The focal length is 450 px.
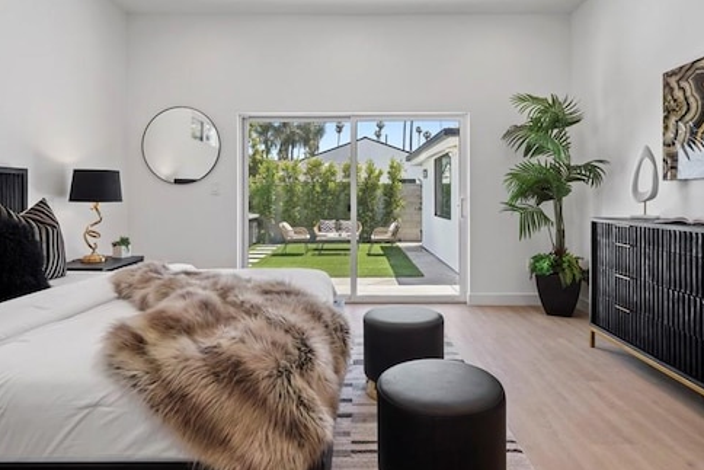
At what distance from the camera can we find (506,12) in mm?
4509

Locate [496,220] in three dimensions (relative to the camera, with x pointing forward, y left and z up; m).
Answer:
(4.73, -1.51, 0.16)

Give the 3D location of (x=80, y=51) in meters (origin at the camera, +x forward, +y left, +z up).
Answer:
(3.84, 2.34, 1.59)

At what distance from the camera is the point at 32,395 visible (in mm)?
1320

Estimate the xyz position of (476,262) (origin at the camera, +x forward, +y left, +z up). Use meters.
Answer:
(4.77, -1.30, -0.28)

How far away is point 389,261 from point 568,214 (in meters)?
1.94

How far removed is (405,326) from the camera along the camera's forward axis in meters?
2.52

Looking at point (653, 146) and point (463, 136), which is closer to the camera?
point (653, 146)

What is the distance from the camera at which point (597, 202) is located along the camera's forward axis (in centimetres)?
426

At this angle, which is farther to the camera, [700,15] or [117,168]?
[117,168]

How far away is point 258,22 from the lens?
4.59 m

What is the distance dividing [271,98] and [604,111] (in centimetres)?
322

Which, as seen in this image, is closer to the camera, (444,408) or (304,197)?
(444,408)

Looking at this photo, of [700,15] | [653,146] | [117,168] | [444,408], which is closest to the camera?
[444,408]

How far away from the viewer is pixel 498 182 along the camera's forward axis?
185 inches

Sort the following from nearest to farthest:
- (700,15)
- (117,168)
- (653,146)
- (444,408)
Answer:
(444,408)
(700,15)
(653,146)
(117,168)

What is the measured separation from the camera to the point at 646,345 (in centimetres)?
280

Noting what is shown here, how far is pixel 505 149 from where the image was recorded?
4.66 m

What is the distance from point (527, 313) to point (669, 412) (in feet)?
6.66

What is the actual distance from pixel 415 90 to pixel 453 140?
0.67 metres

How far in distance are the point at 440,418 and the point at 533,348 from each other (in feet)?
7.54

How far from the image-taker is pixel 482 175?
470 cm

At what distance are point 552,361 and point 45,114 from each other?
413 centimetres
